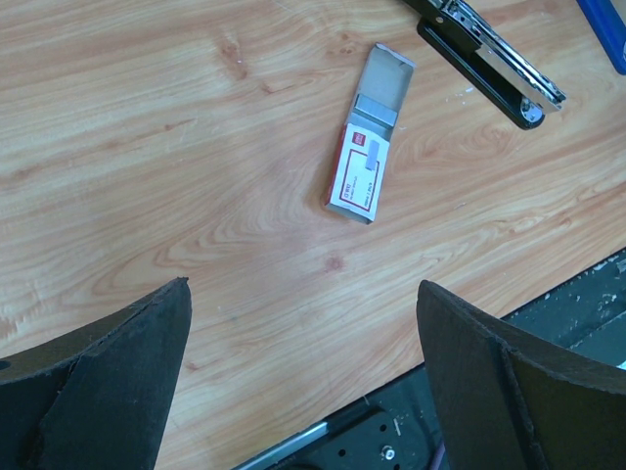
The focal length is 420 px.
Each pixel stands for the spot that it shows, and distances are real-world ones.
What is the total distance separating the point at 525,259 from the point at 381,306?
0.163 metres

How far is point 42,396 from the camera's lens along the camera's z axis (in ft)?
0.206

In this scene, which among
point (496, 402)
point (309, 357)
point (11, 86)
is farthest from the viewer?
point (309, 357)

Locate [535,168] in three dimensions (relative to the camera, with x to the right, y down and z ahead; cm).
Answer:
(21.5, -6.4, 41.0)

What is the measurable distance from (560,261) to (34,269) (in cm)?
45.9

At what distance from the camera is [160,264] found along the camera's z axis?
0.951ft

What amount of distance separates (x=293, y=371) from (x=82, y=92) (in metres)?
0.246

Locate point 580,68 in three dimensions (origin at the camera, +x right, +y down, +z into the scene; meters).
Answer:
(0.268, -0.167, 0.425)

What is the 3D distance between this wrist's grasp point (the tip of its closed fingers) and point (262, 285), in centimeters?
17.3

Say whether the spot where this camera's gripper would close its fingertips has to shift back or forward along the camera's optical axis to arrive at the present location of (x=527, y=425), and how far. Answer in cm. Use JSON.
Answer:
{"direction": "back", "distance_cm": 7.3}

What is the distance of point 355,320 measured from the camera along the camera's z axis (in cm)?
34.7

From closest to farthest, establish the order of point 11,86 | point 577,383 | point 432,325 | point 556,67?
point 577,383 < point 432,325 < point 11,86 < point 556,67

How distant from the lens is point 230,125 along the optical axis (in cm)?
30.2

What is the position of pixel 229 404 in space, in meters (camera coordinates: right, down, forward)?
(-0.063, 0.127, 0.312)

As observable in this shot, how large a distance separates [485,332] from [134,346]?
0.267 feet

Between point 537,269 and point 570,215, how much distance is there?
0.224ft

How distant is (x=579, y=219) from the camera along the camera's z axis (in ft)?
1.429

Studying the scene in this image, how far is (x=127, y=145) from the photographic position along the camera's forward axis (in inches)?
10.95

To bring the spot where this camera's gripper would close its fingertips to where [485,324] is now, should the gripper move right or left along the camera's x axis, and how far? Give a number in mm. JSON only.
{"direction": "right", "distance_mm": 45}

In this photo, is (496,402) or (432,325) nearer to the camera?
(496,402)

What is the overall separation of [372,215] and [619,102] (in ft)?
1.099

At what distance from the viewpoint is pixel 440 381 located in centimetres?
12.3

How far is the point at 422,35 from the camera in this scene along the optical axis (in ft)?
1.161

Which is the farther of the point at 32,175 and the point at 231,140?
the point at 231,140

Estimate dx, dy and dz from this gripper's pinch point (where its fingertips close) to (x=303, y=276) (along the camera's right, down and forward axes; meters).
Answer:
(-0.004, 0.013, 0.180)

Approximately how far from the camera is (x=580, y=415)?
2.46 inches

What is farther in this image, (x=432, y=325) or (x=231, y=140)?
(x=231, y=140)
